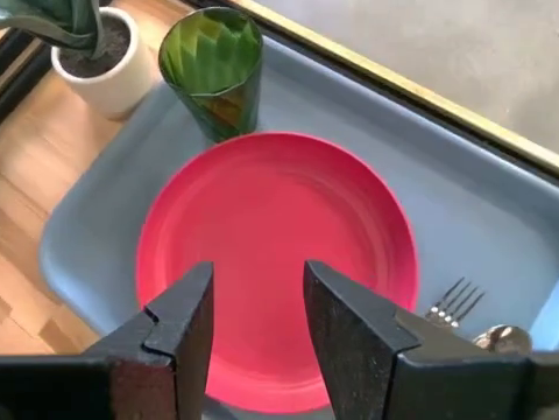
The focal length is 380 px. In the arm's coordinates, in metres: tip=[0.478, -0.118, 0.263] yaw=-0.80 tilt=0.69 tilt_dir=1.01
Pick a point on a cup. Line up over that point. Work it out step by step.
Cup: at (213, 42)
Going straight down, the gripper lands at: (293, 316)
Offset right in the picture ≈ -0.058 m
Offset up in the picture ≈ 0.235 m
Picture right, in the arm's axes = (cos(yaw), sin(yaw)) = (cos(-0.80), sin(-0.80)) = (0.697, -0.717)
Picture up, in the arm's axes = (-sin(yaw), cos(yaw)) = (0.717, 0.697)
Move = offset right × picture right + offset up × picture up = -0.058 × (0.697, -0.717) + 0.235 × (0.717, 0.697) = (0.128, 0.205) m
New position = tip + move = (0.478, -0.118) + (0.128, 0.205) = (0.606, 0.087) m
Length of the move = √(0.128² + 0.205²) = 0.242 m
Already lined up (within 0.02 m)? 0.242 ≥ 0.02, so no
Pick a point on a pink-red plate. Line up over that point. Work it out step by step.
Pink-red plate: at (275, 202)
Going straight down, the gripper lands at: (293, 316)
Offset right in the picture ≈ -0.013 m
Offset up in the picture ≈ 0.110 m
Picture right, in the arm's axes = (cos(yaw), sin(yaw)) = (cos(-0.80), sin(-0.80)) = (0.697, -0.717)
Picture up, in the arm's axes = (-sin(yaw), cos(yaw)) = (0.717, 0.697)
Move = offset right × picture right + offset up × picture up = -0.013 × (0.697, -0.717) + 0.110 × (0.717, 0.697) = (0.070, 0.086) m
New position = tip + move = (0.478, -0.118) + (0.070, 0.086) = (0.548, -0.032) m
Length of the move = √(0.070² + 0.086²) = 0.111 m
Already lined up (within 0.02 m)? 0.111 ≥ 0.02, so no
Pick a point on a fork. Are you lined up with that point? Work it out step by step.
Fork: at (446, 315)
Going straight down, the gripper lands at: (293, 316)
Offset right in the picture ≈ 0.136 m
Offset up in the picture ≈ 0.001 m
Picture right, in the arm's axes = (cos(yaw), sin(yaw)) = (cos(-0.80), sin(-0.80)) = (0.697, -0.717)
Picture up, in the arm's axes = (-sin(yaw), cos(yaw)) = (0.717, 0.697)
Move = offset right × picture right + offset up × picture up = 0.136 × (0.697, -0.717) + 0.001 × (0.717, 0.697) = (0.096, -0.097) m
New position = tip + move = (0.478, -0.118) + (0.096, -0.097) = (0.574, -0.215) m
Length of the move = √(0.096² + (-0.097)²) = 0.136 m
Lined up (within 0.02 m)? 0.136 ≥ 0.02, so no
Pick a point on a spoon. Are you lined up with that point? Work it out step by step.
Spoon: at (506, 338)
Going straight down, the gripper lands at: (293, 316)
Offset right in the picture ≈ 0.172 m
Offset up in the picture ≈ -0.019 m
Picture right, in the arm's axes = (cos(yaw), sin(yaw)) = (cos(-0.80), sin(-0.80)) = (0.697, -0.717)
Picture up, in the arm's axes = (-sin(yaw), cos(yaw)) = (0.717, 0.697)
Move = offset right × picture right + offset up × picture up = 0.172 × (0.697, -0.717) + (-0.019) × (0.717, 0.697) = (0.106, -0.137) m
New position = tip + move = (0.478, -0.118) + (0.106, -0.137) = (0.584, -0.255) m
Length of the move = √(0.106² + (-0.137)²) = 0.173 m
Lined up (within 0.02 m)? 0.173 ≥ 0.02, so no
